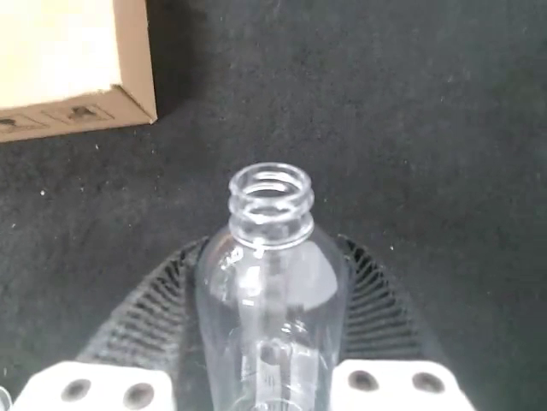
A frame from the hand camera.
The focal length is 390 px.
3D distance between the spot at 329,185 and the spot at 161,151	89 millimeters.
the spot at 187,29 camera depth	206 millimeters.
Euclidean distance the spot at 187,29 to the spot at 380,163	123 millimeters.
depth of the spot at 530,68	199 millimeters.
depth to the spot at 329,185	198 millimeters.
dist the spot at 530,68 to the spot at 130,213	219 millimeters.
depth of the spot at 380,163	198 millimeters.
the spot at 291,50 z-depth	203 millimeters.
